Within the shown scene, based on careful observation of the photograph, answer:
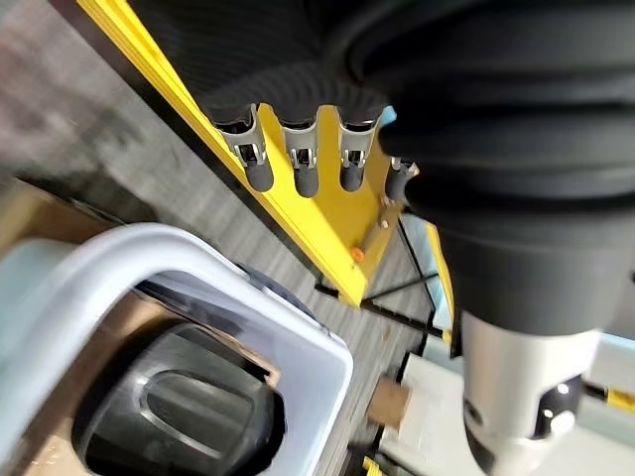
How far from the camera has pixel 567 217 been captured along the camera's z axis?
0.046 m

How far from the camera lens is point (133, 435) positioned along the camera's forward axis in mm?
297

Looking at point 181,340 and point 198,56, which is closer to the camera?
point 198,56

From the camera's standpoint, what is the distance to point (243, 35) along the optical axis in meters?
0.062

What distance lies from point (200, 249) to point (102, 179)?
0.492 m

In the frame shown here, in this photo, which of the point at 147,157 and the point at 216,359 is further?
the point at 147,157

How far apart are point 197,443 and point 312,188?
33.2cm

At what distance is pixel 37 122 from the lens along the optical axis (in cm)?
50.8

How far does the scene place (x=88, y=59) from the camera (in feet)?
1.782

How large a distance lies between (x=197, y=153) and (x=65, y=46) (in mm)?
277

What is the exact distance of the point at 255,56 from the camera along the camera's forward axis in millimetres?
66

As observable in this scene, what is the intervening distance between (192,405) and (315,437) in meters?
0.208

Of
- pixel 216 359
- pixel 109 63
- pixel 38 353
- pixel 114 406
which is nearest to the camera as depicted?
pixel 38 353

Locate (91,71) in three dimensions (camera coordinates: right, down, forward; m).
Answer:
(-0.413, -0.328, 0.550)

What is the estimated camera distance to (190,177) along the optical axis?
2.374 feet

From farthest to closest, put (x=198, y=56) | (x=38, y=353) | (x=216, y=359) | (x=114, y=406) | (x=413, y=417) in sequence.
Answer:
(x=413, y=417) → (x=216, y=359) → (x=114, y=406) → (x=38, y=353) → (x=198, y=56)

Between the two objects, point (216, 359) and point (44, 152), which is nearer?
point (216, 359)

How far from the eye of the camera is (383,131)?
65 millimetres

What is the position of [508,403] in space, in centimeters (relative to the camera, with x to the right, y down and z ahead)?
(3.9, 3.1, 6.5)

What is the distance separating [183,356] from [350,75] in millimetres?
334

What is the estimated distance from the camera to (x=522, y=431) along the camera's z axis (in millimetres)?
67

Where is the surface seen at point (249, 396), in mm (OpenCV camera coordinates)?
(-96, 180, 400)

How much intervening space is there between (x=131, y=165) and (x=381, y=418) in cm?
167.2
